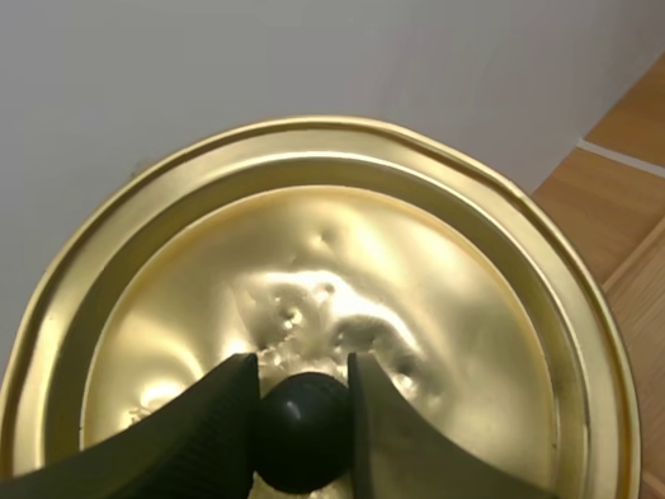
<question>Depth check: which is nearer the camera, the spot at column 50, row 201 or the spot at column 93, row 380?</question>
<answer>the spot at column 93, row 380</answer>
<question>depth of the spot at column 649, row 27</question>
<answer>58.5 cm</answer>
<question>Measured from the camera, is the spot at column 4, row 363 farther than the spot at column 300, row 382?</question>
<answer>yes</answer>
<question>Tell me the distance from the viewpoint to the spot at column 547, row 446.</question>
<answer>13.4 cm</answer>
